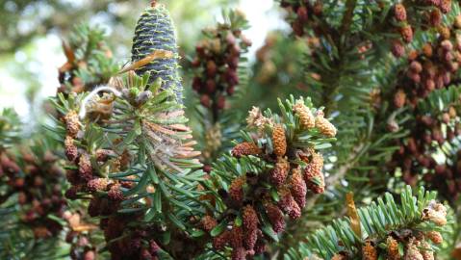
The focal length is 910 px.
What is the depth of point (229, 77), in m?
0.782
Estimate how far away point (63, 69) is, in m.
0.787
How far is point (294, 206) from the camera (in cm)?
55.7
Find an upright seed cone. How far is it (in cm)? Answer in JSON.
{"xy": [156, 40], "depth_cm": 60.0}
